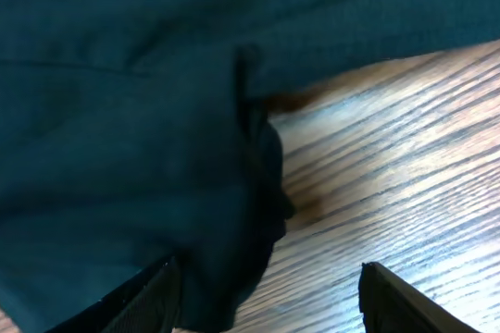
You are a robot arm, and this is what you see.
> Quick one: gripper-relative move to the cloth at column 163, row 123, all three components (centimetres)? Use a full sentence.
To touch the cloth at column 163, row 123, the robot must shift its gripper 4.2 centimeters left, 3.6 centimeters up and 4.1 centimeters forward.
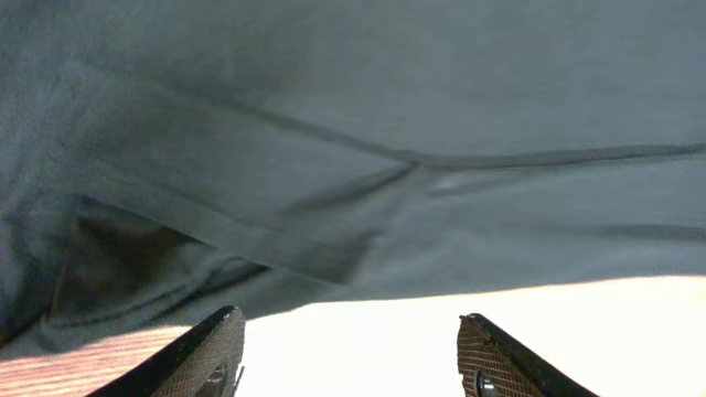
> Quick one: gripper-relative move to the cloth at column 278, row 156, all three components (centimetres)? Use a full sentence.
To touch the cloth at column 278, row 156, the robot must shift its gripper 3.9 centimeters left, 0.9 centimeters up and 10.9 centimeters forward.
